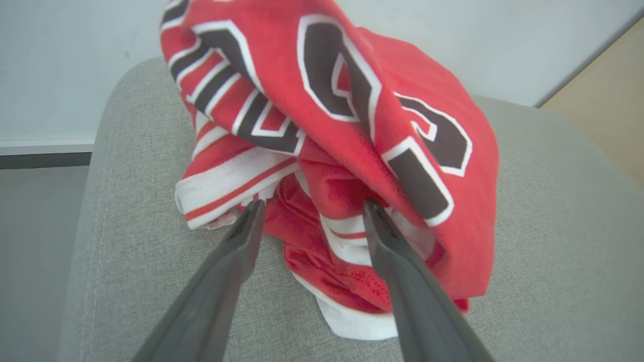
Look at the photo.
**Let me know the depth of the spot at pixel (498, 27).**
About 0.519 metres.

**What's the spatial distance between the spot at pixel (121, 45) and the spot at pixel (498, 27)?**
About 0.737 metres.

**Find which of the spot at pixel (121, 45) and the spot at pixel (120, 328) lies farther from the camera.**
The spot at pixel (121, 45).

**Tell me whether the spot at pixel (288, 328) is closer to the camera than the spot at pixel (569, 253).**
Yes.

